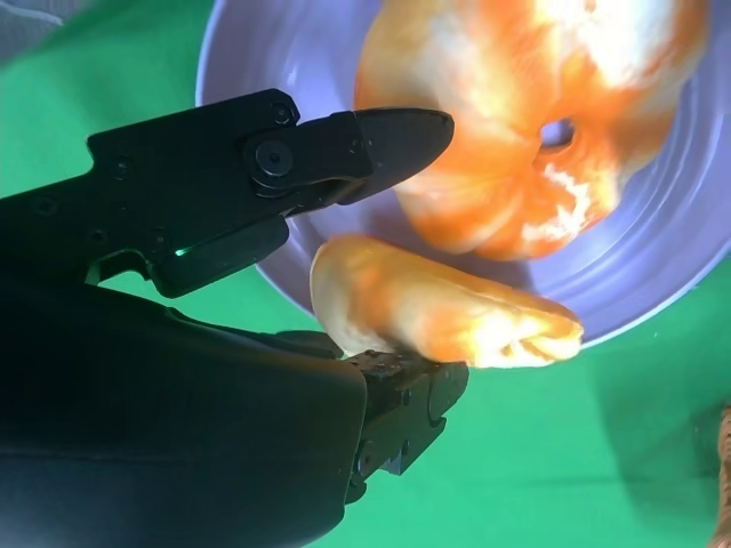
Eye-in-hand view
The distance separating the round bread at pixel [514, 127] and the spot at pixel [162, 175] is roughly 0.085 m.
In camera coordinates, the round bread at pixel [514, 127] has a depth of 0.114 m.
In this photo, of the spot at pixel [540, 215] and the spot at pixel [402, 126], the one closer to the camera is the spot at pixel [402, 126].
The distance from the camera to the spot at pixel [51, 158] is 0.213 m.
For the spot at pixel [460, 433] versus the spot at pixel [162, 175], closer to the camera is the spot at pixel [162, 175].
